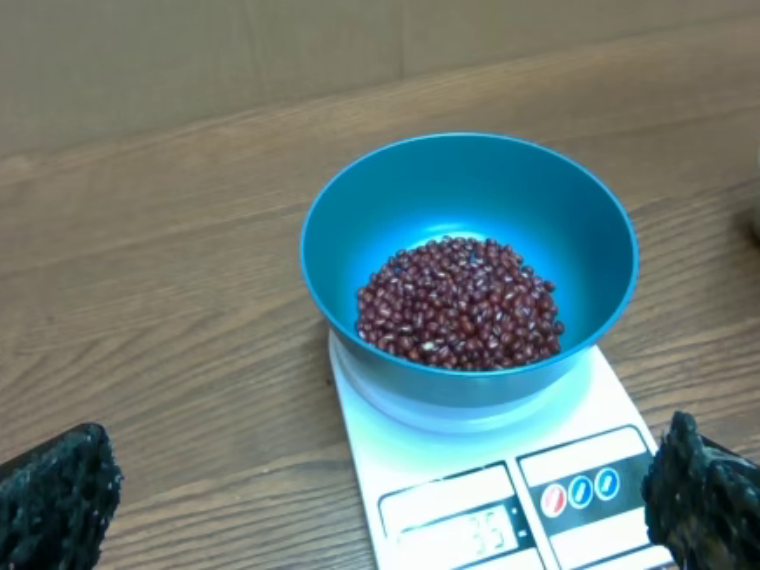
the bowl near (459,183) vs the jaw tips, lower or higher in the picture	higher
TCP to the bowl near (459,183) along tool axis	0.273 m
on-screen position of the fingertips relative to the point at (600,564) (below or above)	above
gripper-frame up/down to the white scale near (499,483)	down by 0.153 m
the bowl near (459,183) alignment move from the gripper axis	right by 0.042 m and down by 0.044 m
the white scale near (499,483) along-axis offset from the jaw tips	0.133 m
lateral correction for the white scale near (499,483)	right by 0.053 m
